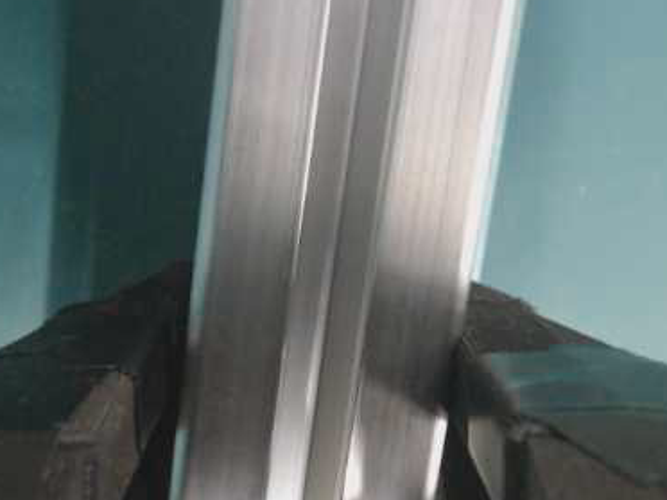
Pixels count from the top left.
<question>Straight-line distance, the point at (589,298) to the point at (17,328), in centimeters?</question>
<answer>~9.3 centimeters</answer>
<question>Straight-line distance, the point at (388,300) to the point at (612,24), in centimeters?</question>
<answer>~7.8 centimeters</answer>
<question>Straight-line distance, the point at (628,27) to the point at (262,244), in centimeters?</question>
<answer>~8.5 centimeters</answer>
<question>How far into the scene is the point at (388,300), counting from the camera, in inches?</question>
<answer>I'd estimate 4.8 inches.</answer>
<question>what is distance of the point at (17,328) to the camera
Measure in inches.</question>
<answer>I'd say 7.2 inches.</answer>
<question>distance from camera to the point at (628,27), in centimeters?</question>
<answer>The depth is 17.8 centimeters.</answer>
